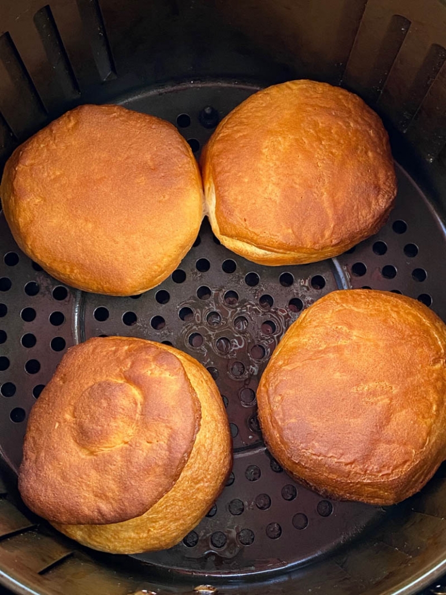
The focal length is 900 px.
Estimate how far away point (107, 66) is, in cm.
39.1
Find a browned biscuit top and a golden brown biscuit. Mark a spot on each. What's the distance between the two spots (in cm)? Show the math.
Browned biscuit top: pixel (299, 170), depth ≈ 36.4 cm
Golden brown biscuit: pixel (126, 445), depth ≈ 33.6 cm
Offset across the image ≈ 12.7 cm
Depth offset = 36.4 - 33.6 = 2.8 cm
Distance = √(offset across the image² + depth offset²) = √(12.7² + 2.8²) = 13.0 cm
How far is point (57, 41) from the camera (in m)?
0.368
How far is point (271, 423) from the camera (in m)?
0.351
